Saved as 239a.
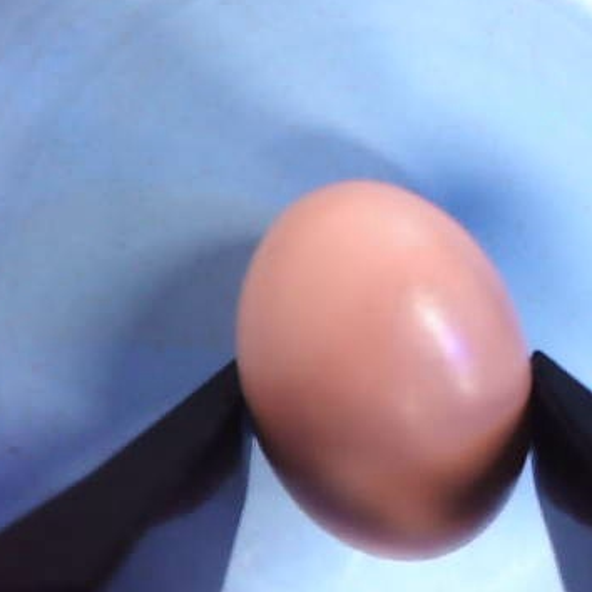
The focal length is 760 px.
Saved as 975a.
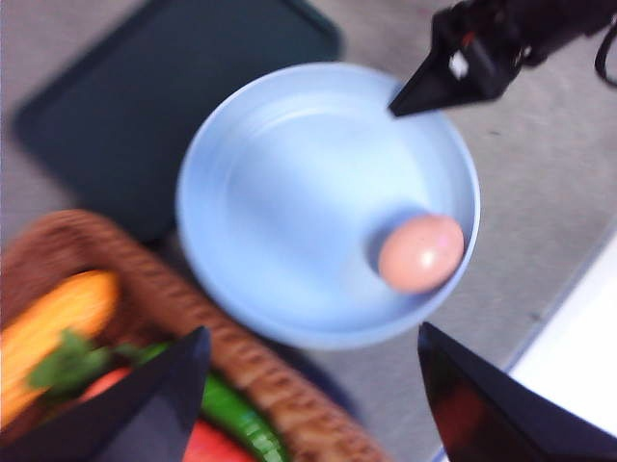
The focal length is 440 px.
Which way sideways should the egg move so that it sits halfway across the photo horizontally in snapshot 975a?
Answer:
Left
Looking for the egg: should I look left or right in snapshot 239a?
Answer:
Right
